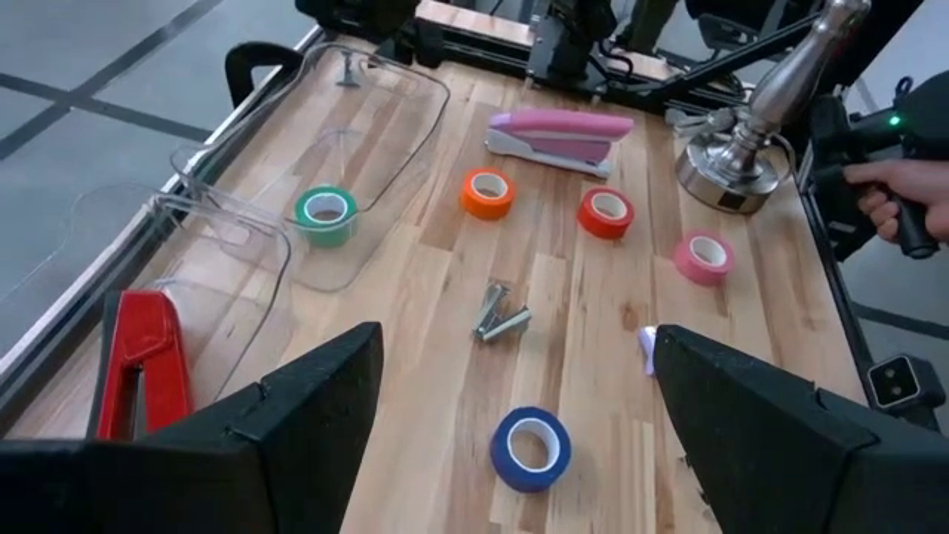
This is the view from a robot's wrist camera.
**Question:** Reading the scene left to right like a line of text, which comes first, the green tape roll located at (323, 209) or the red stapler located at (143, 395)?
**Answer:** the red stapler

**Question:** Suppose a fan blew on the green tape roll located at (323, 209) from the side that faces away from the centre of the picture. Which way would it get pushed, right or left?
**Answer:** right

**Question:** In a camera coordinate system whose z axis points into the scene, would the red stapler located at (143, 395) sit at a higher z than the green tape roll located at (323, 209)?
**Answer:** no

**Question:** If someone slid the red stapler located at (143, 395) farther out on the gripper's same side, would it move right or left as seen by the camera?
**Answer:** left

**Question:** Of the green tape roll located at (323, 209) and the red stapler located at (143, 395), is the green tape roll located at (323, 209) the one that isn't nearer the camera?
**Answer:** yes

